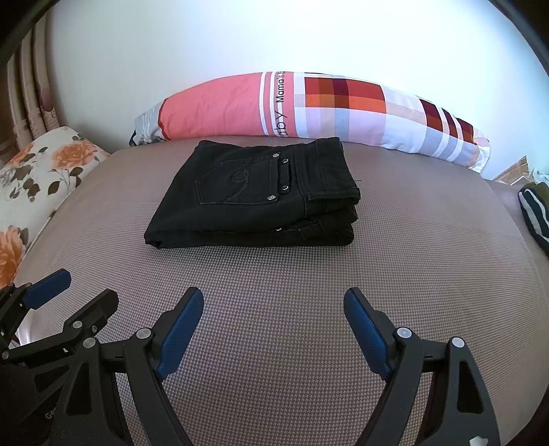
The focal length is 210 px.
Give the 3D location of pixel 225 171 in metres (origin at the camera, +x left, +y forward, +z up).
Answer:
(0.073, 0.310, 0.095)

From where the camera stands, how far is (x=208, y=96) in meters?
0.415

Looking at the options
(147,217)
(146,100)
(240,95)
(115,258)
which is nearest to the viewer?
(115,258)

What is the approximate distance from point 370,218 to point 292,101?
28.8cm

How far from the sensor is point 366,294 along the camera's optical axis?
193mm

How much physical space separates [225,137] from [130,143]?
1.241 ft

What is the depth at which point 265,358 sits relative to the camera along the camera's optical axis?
6.24 inches

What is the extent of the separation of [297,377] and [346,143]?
1.480ft

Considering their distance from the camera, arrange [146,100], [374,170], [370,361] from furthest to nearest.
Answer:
[146,100] → [374,170] → [370,361]

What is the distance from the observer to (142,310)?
0.617 feet

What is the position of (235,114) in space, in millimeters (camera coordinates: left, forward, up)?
(84, 418, 267)

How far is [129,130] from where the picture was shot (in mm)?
574

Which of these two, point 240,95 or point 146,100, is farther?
point 146,100

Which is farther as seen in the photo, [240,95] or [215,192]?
[240,95]

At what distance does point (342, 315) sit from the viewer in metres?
0.181

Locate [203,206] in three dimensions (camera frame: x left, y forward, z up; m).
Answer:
(0.086, 0.252, 0.033)

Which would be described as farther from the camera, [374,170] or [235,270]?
[374,170]

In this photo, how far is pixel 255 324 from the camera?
18.1 cm

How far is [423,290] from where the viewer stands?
0.611ft

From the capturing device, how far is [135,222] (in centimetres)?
28.4

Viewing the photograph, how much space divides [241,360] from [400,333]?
0.451 feet

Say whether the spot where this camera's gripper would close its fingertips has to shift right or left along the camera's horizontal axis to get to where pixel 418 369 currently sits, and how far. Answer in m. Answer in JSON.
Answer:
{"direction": "right", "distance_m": 0.049}

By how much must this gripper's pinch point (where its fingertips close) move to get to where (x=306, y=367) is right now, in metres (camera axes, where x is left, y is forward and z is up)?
(-0.027, 0.021, -0.076)

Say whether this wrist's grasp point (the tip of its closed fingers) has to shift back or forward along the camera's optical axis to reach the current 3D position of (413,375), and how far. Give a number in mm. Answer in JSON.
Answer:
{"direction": "back", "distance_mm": 83}

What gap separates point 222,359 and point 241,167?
257 mm

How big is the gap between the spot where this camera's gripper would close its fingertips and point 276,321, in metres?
0.069

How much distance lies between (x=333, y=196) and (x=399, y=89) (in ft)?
1.395
